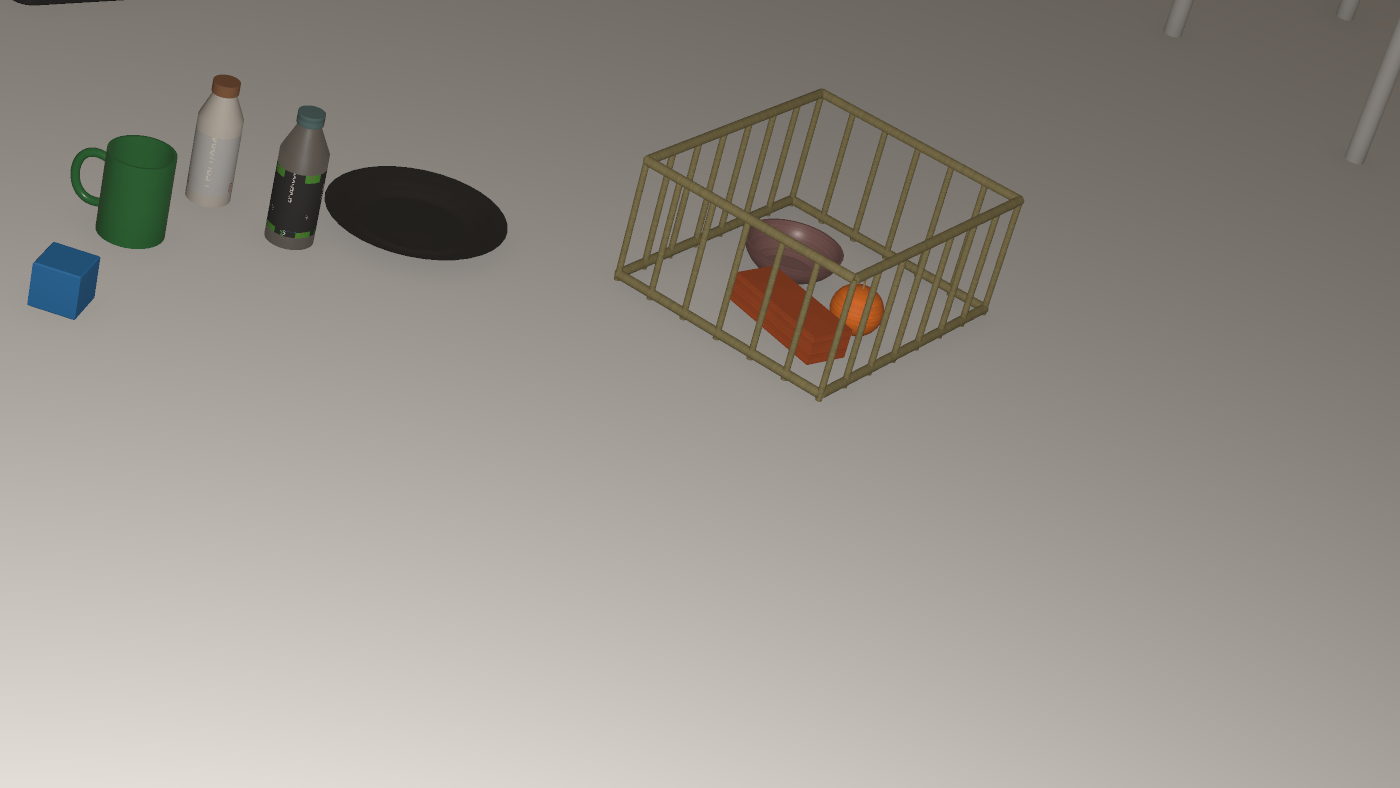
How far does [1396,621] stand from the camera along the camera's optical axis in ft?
10.068

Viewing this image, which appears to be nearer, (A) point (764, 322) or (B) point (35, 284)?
(B) point (35, 284)

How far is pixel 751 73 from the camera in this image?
3.849 metres

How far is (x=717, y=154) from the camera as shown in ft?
10.966

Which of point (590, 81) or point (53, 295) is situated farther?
point (590, 81)

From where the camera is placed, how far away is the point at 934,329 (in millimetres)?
3346

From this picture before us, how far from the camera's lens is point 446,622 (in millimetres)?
2681

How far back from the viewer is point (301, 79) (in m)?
3.532

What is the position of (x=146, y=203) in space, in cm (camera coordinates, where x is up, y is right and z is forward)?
(20.0, -58.0, 308.2)

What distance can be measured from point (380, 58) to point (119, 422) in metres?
0.929

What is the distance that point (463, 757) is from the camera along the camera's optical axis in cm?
252.3

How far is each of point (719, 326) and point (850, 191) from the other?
466mm

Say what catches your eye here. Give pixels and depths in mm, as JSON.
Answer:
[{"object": "bottle", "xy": [299, 182], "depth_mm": 3140}, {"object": "bowl", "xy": [791, 260], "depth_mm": 3425}]

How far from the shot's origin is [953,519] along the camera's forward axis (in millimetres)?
3035

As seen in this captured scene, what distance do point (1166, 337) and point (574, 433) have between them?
2.772 feet

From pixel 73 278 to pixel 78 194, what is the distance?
0.209 meters

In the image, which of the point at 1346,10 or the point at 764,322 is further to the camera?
the point at 1346,10

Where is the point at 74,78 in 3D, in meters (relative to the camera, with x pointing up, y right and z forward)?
(0.365, -0.723, 3.399)
